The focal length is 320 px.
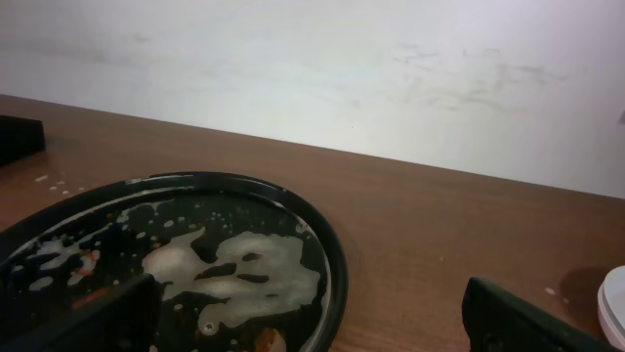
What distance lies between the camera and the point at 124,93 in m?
0.715

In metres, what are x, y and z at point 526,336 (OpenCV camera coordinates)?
(0.047, 0.035, 0.068)

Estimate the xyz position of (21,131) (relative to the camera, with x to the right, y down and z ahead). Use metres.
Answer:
(-0.474, -0.072, 0.517)

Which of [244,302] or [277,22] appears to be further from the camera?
[277,22]

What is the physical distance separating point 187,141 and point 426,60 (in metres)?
0.468

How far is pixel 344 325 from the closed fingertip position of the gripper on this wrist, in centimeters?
22.0

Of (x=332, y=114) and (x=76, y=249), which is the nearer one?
(x=76, y=249)

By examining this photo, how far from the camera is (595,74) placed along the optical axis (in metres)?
0.479

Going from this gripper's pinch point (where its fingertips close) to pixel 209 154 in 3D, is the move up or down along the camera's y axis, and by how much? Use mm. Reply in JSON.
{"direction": "up", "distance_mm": 72}

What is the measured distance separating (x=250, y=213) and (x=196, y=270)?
11.3 centimetres

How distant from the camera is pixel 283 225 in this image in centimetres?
40.5

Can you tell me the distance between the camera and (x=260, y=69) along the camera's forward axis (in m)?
0.610

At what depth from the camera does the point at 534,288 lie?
341mm

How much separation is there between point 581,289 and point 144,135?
0.732m

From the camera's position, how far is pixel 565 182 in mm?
559

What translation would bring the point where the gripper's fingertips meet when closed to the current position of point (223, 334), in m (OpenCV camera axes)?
(-0.073, 0.101, 0.173)

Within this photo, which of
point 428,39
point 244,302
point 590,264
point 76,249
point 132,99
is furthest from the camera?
point 132,99

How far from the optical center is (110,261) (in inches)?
13.09

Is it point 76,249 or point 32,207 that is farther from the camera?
point 32,207

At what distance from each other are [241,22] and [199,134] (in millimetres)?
236

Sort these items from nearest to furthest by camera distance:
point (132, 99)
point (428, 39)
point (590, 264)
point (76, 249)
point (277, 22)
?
point (76, 249) → point (590, 264) → point (428, 39) → point (277, 22) → point (132, 99)

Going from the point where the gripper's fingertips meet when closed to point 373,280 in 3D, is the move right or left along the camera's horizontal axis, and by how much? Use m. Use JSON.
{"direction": "right", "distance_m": 0.069}

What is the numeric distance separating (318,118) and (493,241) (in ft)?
1.198

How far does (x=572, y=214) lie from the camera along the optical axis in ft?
1.583

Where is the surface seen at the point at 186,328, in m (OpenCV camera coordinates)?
(-0.106, 0.131, 0.271)

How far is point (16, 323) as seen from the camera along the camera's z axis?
265 millimetres

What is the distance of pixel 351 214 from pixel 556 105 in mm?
388
